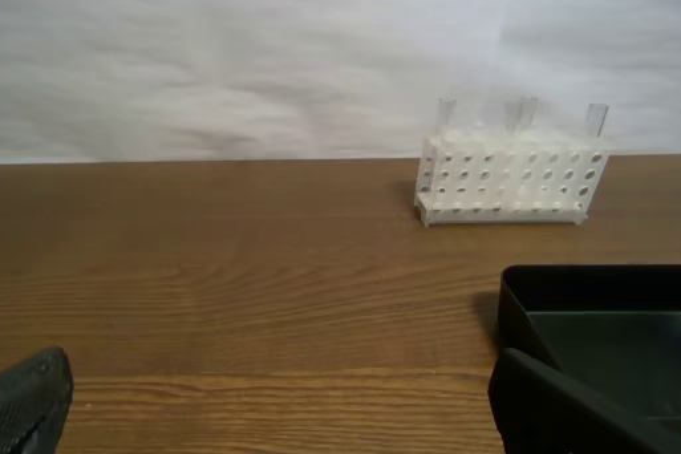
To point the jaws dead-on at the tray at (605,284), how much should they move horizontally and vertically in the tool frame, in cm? Shift 25.2 cm to the right and 12.3 cm down.
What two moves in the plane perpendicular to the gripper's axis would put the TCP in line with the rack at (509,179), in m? To line the gripper up with the rack at (509,179) in its own frame, it should move 0.238 m to the right and 0.095 m down.
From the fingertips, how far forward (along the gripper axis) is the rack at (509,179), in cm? It's 36.6 cm.
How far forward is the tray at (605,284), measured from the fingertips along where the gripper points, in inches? 8.4 in or so.
